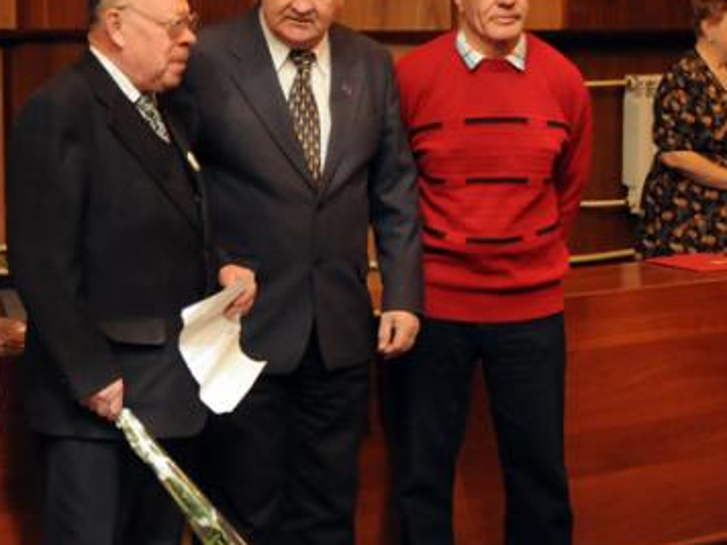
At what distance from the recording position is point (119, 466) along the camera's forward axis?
3515mm

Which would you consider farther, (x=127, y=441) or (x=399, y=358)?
(x=399, y=358)

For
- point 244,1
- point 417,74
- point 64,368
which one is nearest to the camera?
point 64,368

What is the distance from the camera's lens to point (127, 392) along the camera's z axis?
351 centimetres

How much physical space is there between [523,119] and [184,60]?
848 millimetres

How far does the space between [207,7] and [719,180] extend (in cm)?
240

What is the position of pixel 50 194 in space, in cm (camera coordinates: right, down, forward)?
(-55, -14, 339)

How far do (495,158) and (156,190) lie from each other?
0.86 m

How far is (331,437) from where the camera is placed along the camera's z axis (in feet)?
12.8

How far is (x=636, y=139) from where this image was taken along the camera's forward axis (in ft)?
27.3

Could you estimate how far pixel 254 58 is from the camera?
3.83 m

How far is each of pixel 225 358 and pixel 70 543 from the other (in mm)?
441

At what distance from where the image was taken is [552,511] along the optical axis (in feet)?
13.9

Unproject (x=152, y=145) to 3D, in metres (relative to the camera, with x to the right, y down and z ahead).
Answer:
(-0.38, -0.23, 3.52)

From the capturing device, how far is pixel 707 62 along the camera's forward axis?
566 cm

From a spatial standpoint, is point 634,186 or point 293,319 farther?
point 634,186

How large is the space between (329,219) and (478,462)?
37.2 inches

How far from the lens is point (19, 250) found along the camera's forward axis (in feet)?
11.1

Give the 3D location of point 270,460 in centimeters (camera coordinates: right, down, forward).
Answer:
(-18, 37, 381)

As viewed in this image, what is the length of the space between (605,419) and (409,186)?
100 cm

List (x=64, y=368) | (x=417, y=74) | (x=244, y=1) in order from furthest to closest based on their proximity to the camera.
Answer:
1. (x=244, y=1)
2. (x=417, y=74)
3. (x=64, y=368)

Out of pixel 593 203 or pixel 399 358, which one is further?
pixel 593 203

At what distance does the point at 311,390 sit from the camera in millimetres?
3873
